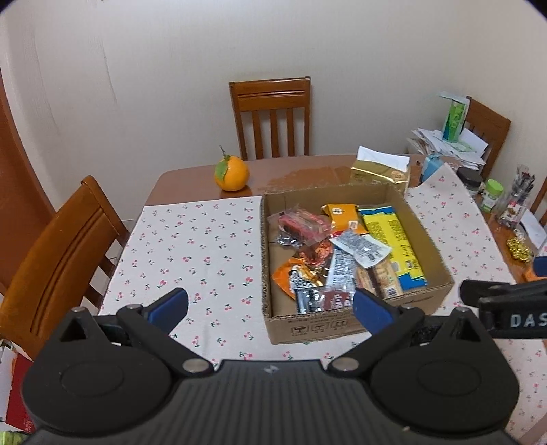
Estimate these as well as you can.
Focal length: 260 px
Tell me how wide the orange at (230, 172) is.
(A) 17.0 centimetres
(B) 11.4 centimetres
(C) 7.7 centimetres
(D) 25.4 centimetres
(C)

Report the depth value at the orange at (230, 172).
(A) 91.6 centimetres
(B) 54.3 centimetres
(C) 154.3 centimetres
(B)

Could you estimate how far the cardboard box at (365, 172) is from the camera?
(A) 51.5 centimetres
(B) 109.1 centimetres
(A)

